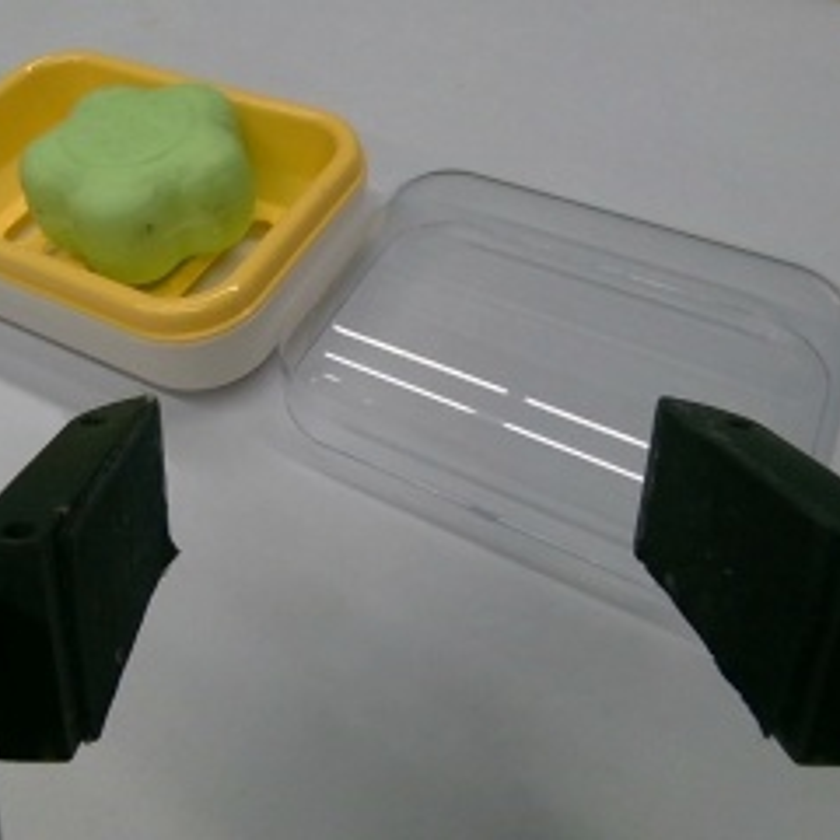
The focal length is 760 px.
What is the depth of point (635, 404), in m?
0.199
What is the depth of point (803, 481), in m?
0.075
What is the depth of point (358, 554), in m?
0.180
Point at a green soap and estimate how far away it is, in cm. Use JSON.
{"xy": [138, 176], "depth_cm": 19.7}
